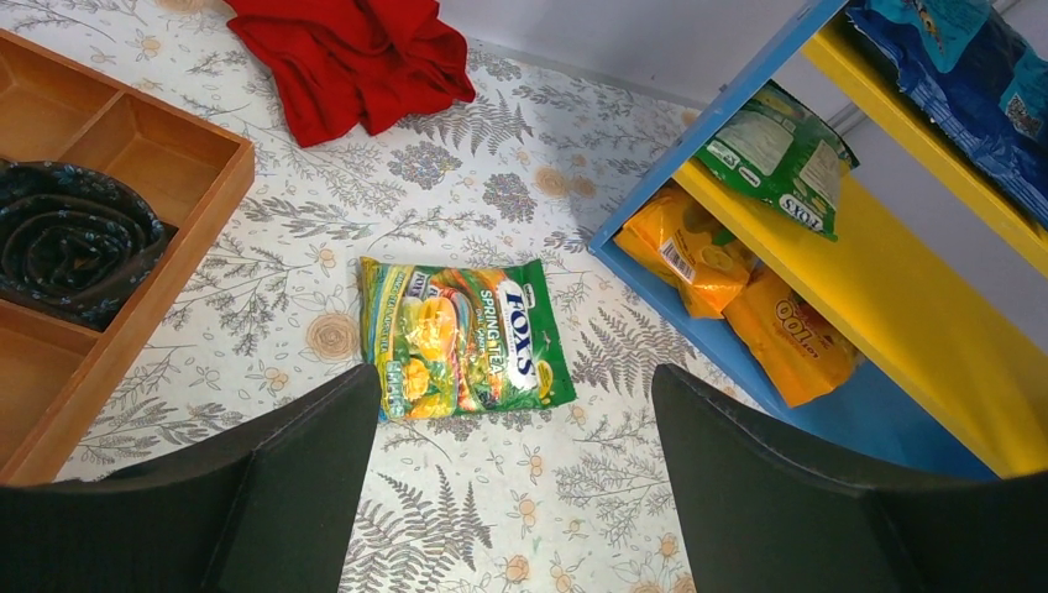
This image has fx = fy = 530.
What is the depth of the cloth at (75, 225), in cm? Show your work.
Actual size ≈ 8.8 cm
Endpoints: (47, 312), (94, 171)
Size in pixels = √((94 − 47)² + (312 − 171)²) = 149 px
Depth = focal length × actual size / size in pixels = 530 × 8.8 / 149 = 31.3 cm
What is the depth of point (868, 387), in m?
0.631
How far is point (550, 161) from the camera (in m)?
0.589
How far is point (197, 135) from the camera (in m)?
0.393
